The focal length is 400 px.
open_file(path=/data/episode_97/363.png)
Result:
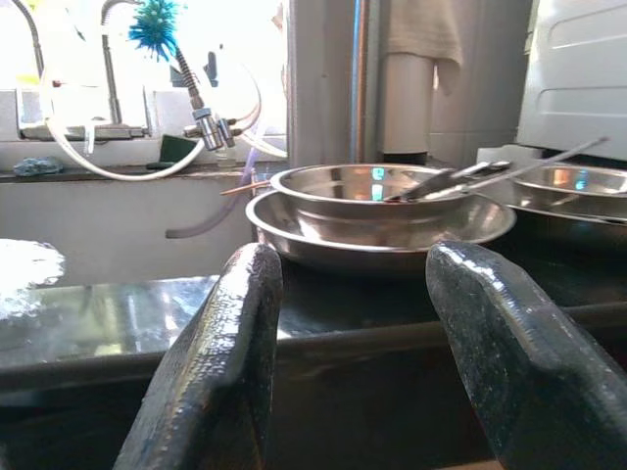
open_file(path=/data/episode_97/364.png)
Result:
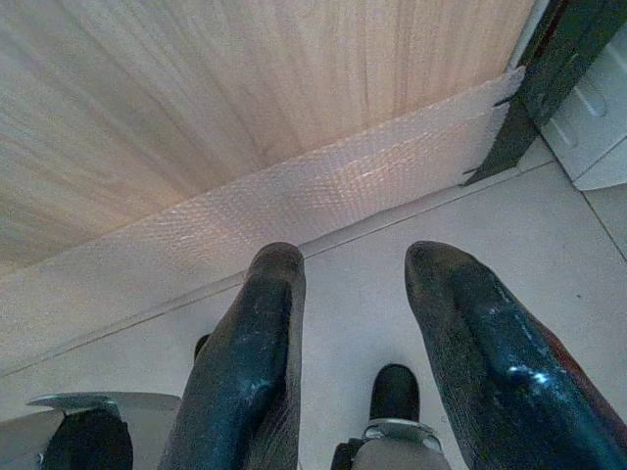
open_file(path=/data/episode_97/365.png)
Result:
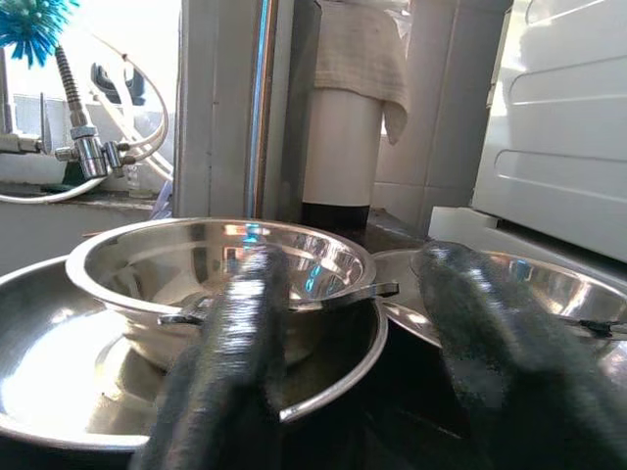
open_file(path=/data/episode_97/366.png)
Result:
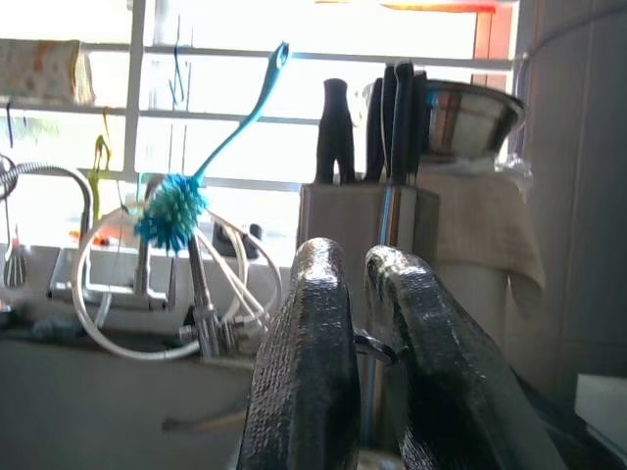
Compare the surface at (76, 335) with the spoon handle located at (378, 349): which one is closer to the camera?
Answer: the spoon handle located at (378, 349)
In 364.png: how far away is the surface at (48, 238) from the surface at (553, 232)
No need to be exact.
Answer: 73cm
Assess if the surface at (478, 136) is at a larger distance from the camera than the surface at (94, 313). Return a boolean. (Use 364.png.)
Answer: false
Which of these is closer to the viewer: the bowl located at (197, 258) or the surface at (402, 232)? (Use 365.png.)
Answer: the bowl located at (197, 258)
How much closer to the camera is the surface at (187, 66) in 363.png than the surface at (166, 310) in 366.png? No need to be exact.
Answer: 9cm
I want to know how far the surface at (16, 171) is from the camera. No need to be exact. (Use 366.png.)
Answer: 62cm
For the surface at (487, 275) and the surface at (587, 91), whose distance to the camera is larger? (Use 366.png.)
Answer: the surface at (587, 91)
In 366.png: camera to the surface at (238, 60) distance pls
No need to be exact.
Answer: 63cm
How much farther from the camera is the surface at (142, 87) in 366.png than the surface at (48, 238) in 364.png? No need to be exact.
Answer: 22cm
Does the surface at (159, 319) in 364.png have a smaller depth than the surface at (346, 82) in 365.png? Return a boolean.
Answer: false
